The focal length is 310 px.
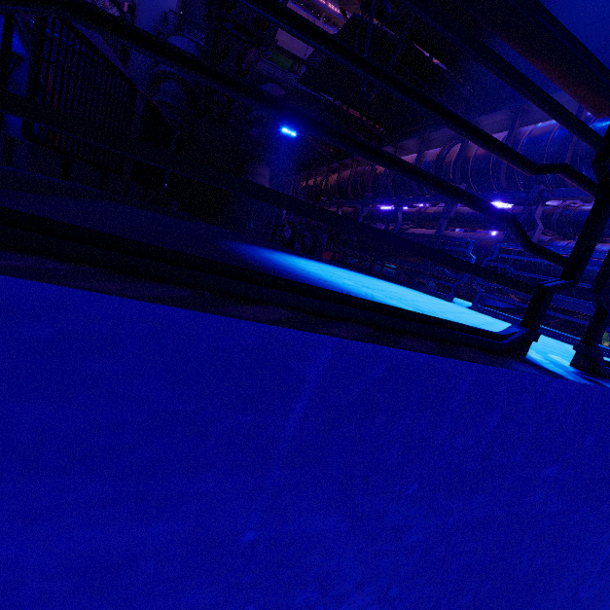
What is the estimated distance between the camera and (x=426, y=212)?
11.5 metres

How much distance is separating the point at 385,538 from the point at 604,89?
203 centimetres

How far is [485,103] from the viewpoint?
833 cm

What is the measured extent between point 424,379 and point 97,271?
3.42 feet

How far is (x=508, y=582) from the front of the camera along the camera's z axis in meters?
1.72

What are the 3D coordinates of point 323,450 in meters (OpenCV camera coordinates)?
(0.06, 0.47, 1.00)

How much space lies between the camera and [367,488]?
1117mm

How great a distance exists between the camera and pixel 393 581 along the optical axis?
1.34 metres

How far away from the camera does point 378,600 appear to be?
4.40ft

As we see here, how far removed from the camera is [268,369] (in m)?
0.85

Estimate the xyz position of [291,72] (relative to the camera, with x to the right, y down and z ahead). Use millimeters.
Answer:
(-1412, -23898, 32107)

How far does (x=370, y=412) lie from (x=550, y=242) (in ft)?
26.9

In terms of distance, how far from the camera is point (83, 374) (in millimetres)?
692

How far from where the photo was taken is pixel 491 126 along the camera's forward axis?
9.18m

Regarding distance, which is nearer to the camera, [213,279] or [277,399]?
[277,399]

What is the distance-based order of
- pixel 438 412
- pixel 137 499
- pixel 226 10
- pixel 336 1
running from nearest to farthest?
1. pixel 137 499
2. pixel 438 412
3. pixel 226 10
4. pixel 336 1

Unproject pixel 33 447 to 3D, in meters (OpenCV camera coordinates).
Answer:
(-0.61, 0.32, 0.70)

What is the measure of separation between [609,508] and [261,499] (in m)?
2.32

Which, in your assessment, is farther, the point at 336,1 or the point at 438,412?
the point at 336,1

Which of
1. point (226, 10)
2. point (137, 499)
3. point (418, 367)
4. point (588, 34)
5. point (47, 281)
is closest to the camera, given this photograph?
point (47, 281)

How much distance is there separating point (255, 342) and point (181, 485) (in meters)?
0.45

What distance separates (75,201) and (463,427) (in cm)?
341

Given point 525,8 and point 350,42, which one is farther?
point 350,42
